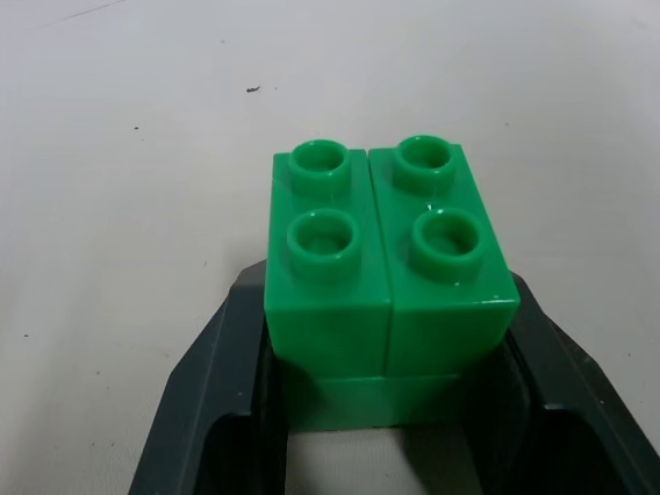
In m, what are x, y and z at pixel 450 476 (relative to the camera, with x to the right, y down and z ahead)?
(0.020, 0.039, 0.077)

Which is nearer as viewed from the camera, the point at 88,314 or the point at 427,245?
the point at 427,245

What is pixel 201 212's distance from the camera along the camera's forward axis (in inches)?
4.95

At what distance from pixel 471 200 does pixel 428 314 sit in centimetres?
2.2

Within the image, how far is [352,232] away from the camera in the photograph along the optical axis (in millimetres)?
63

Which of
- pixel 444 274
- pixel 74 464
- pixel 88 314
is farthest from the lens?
pixel 88 314

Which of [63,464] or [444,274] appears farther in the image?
[63,464]

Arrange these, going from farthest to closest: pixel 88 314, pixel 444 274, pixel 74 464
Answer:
pixel 88 314 → pixel 74 464 → pixel 444 274

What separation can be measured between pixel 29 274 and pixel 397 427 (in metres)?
0.099

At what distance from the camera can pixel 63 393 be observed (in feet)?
0.313

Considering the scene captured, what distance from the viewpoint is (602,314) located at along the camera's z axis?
0.101 meters

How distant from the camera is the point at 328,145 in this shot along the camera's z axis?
78 mm

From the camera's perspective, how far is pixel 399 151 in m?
0.076

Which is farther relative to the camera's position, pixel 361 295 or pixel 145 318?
pixel 145 318

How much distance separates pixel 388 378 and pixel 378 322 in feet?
0.044

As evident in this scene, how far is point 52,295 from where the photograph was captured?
0.112m

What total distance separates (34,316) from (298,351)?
0.079 meters

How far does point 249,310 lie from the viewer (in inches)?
2.78

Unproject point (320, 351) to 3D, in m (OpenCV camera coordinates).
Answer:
(-0.001, 0.015, 0.066)

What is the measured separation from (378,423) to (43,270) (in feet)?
0.307

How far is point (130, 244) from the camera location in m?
0.121

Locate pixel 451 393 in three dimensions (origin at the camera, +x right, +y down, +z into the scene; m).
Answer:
(0.020, 0.024, 0.074)
